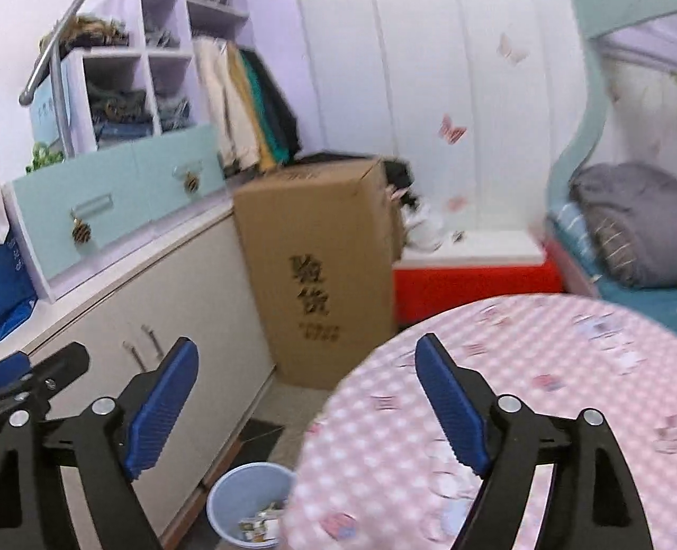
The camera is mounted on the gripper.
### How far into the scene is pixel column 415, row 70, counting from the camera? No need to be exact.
49 inches

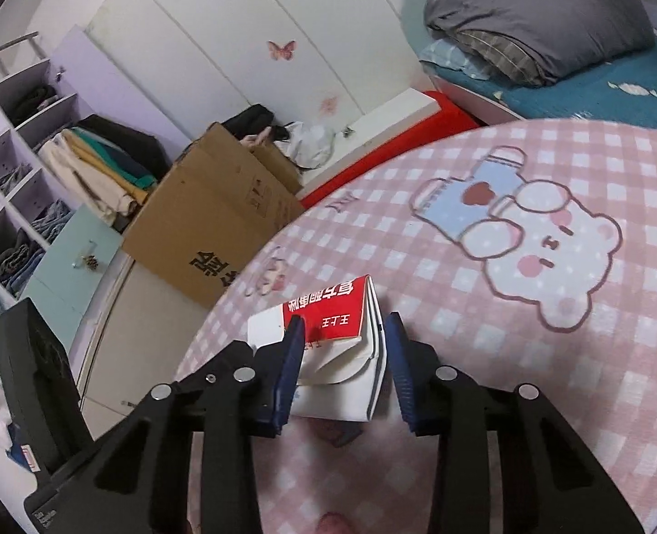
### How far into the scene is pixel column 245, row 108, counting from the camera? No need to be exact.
45 inches

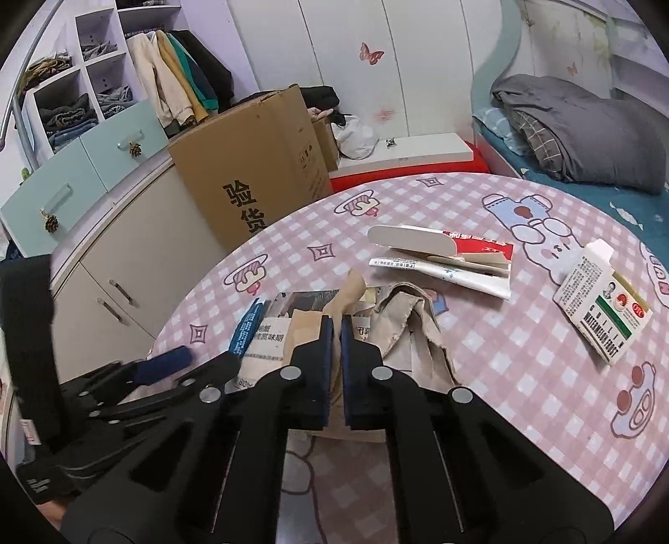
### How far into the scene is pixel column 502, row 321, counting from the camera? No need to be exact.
6 inches

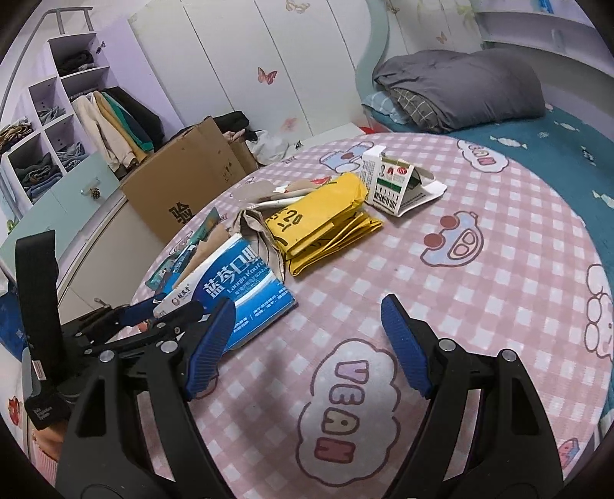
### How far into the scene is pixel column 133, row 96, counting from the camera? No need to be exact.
40 inches

